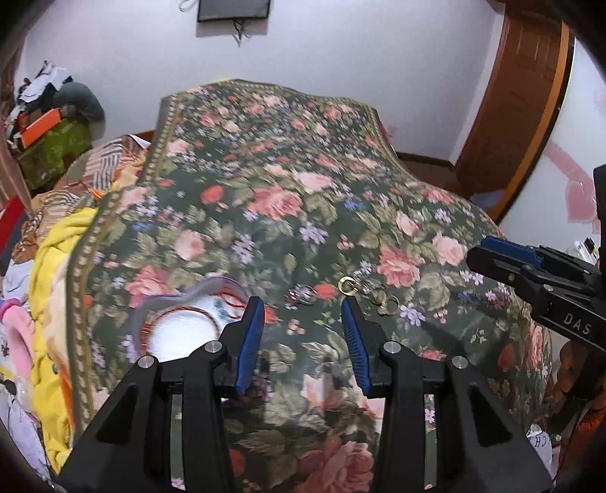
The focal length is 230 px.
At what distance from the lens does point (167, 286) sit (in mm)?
191

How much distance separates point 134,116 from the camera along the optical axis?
1055 millimetres

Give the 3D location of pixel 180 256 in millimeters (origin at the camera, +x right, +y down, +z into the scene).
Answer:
(-129, 12, 220)

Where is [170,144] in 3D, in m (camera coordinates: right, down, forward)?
(-0.312, -0.234, 0.443)

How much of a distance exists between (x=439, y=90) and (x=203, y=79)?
1.781 meters

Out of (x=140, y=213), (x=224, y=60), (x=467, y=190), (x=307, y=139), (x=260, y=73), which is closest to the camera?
(x=140, y=213)

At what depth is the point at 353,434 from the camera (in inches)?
5.22

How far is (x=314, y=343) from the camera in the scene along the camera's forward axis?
18.6 centimetres

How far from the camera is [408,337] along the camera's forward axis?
0.196 m

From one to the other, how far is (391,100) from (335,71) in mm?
516

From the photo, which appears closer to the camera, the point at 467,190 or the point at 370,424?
the point at 370,424

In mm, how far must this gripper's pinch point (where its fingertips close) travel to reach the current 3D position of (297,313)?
80

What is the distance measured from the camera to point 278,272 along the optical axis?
22.7 cm

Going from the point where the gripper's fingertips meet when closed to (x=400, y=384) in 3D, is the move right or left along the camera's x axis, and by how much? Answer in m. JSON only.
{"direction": "right", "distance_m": 0.030}

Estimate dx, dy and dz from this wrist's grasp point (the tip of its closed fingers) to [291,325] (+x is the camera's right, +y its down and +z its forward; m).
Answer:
(-0.011, 0.035, 0.064)

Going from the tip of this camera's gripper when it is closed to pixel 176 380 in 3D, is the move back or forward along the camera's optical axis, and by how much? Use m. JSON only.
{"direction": "back", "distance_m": 0.072}

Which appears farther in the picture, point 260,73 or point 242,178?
point 260,73

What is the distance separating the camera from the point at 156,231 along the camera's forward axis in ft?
0.760

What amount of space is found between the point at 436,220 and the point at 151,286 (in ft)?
1.126

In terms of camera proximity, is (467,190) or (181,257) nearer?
(181,257)

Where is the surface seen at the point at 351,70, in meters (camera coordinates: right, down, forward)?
(0.317, -1.161, 1.213)

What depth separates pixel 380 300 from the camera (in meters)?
0.225

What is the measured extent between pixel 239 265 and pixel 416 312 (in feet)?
0.611

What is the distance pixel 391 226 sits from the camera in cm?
27.6

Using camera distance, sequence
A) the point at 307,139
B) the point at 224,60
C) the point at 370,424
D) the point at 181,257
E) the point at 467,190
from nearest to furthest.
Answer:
the point at 370,424 → the point at 181,257 → the point at 307,139 → the point at 224,60 → the point at 467,190

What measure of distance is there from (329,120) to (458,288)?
64.4cm

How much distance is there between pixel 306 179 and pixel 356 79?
1457 millimetres
